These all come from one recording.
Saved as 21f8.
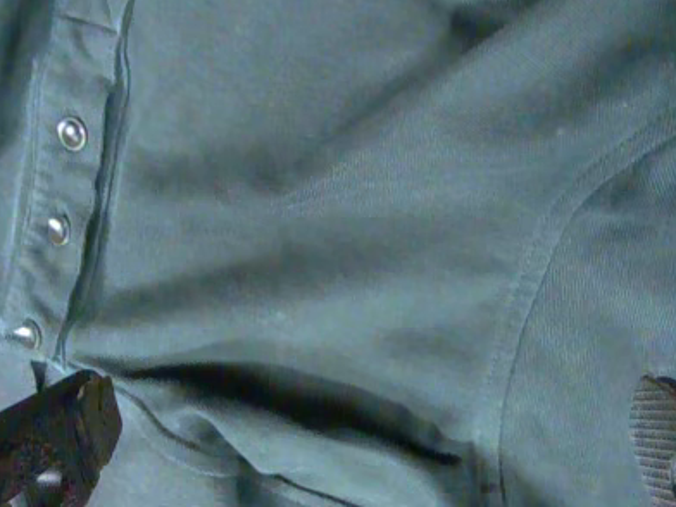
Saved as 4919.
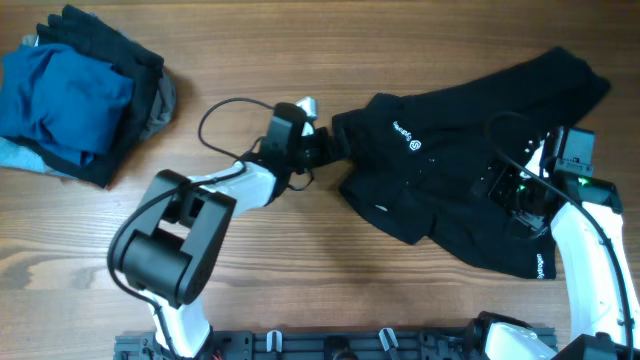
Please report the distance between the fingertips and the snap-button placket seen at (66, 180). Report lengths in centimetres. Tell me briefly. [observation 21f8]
It measures 16.3 cm.
